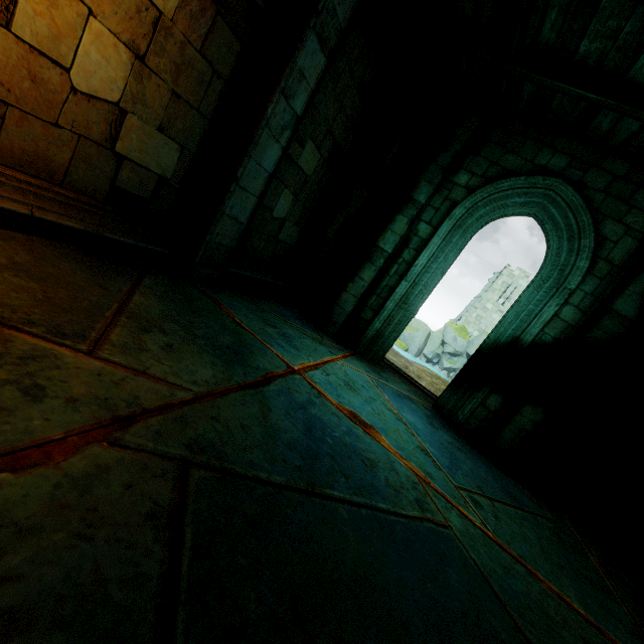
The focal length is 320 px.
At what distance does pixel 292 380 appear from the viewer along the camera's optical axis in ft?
11.5

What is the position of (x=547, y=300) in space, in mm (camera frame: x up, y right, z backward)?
(356, 3716, -5297)

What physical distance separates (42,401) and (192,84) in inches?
147

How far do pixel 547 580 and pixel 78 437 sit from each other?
3.99m

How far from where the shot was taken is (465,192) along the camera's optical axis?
575cm

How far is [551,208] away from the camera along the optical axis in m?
5.42

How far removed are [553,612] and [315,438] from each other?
2327 mm

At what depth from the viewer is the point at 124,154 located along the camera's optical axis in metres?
3.46

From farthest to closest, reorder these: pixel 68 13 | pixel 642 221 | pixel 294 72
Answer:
pixel 642 221 > pixel 294 72 > pixel 68 13

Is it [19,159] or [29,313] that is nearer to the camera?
[29,313]

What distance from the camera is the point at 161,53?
326 centimetres

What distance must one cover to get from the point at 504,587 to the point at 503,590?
2.1 inches

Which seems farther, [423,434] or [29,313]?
[423,434]

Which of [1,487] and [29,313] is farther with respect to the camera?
[29,313]

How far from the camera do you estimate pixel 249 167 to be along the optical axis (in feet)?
14.3

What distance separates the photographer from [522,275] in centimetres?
5350

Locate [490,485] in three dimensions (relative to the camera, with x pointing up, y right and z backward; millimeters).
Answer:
(-2176, 2243, -4285)

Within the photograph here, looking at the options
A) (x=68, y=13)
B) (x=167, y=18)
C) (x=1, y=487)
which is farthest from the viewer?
(x=167, y=18)

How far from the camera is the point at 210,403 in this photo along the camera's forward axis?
233cm

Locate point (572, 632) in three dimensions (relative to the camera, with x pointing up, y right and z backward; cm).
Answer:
(-239, 192, -247)

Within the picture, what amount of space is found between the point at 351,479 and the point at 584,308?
194 inches

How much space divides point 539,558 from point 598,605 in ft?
1.97

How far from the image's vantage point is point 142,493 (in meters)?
1.47
